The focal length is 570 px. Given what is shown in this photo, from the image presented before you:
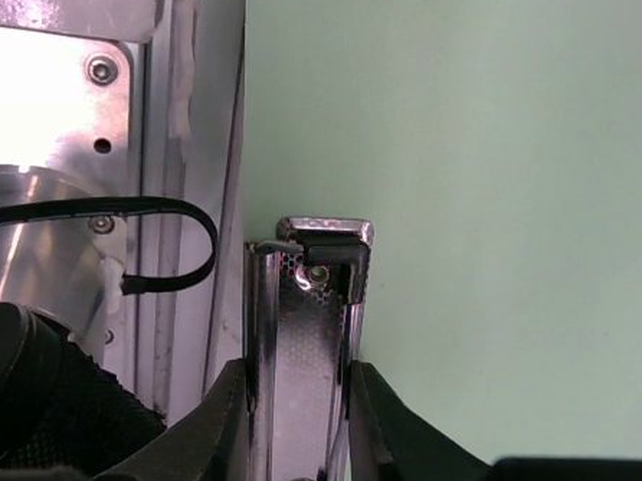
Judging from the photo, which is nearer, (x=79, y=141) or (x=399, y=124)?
(x=399, y=124)

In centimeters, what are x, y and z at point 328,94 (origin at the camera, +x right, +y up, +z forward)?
(0.2, 3.3, 13.3)

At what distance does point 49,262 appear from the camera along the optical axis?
202mm

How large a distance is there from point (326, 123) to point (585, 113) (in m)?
0.065

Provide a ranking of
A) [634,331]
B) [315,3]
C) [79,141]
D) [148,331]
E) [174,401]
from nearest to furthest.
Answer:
1. [315,3]
2. [634,331]
3. [79,141]
4. [148,331]
5. [174,401]

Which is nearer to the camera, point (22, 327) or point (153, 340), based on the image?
point (22, 327)

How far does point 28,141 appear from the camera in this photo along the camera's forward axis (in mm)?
201

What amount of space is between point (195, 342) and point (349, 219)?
192 millimetres

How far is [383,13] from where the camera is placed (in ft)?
0.422

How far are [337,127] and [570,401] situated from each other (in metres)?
0.116

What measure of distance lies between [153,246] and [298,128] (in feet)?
0.555

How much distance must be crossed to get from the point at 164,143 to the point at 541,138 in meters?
0.169

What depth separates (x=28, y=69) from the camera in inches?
7.53

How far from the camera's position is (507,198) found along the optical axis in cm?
14.9

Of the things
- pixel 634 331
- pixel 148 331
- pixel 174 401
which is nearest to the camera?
pixel 634 331

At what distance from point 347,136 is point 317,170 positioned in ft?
0.036

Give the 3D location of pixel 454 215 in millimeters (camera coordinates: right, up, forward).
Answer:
(35, 6, 149)

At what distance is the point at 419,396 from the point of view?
0.168 meters

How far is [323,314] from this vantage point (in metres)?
0.142

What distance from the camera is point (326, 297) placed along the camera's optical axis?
0.459ft

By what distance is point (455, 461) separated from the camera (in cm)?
7.8

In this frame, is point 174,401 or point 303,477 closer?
point 303,477

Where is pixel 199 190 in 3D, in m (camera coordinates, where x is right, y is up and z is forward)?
(-0.057, 0.023, 0.266)
